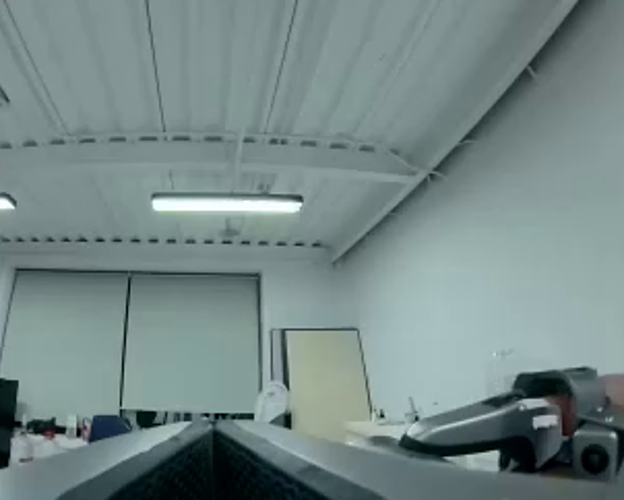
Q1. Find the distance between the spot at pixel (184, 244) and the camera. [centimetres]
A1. Roughly 402.7 centimetres.

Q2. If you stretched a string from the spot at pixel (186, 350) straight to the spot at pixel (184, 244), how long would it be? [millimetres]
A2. I get 1469 millimetres.

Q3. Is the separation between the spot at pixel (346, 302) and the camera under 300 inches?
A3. yes

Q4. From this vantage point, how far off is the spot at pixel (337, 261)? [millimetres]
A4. Depth: 4694 millimetres.

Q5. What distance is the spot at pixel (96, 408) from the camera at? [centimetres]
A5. About 307.7 centimetres.

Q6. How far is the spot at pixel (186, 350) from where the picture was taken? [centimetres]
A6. It's roughly 378.8 centimetres from the lens.

